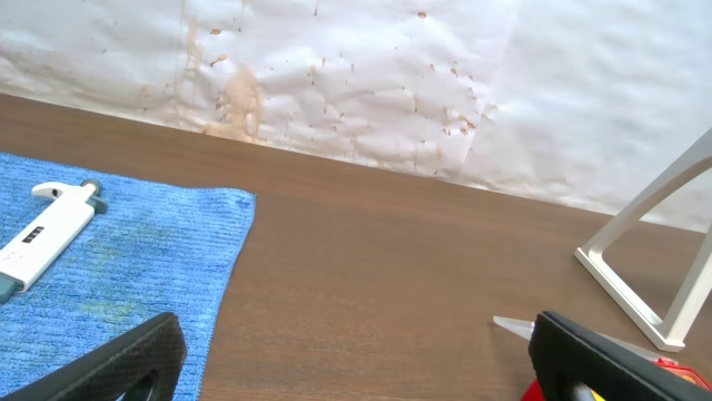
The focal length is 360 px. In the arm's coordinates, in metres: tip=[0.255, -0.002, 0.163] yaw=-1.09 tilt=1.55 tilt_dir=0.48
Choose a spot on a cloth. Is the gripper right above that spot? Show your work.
Cloth: pixel (145, 266)
Going straight down, the gripper lands: below the picture
Gap right in the picture ≈ -0.154 m
Gap up in the picture ≈ 0.169 m
Picture right, in the arm's axes = (cos(yaw), sin(yaw)) = (cos(-1.09), sin(-1.09)) = (0.462, -0.887)
Picture up, in the arm's axes = (-sin(yaw), cos(yaw)) = (0.887, 0.462)
Move = gap right × picture right + gap up × picture up = -0.154 × (0.462, -0.887) + 0.169 × (0.887, 0.462) = (0.079, 0.215) m
Goal = tip + move = (0.255, -0.002) + (0.079, 0.215) = (0.334, 0.213) m
Length of the move = √(0.079² + 0.215²) = 0.229 m
Lined up (within 0.02 m)? 0.229 ≥ 0.02, so no
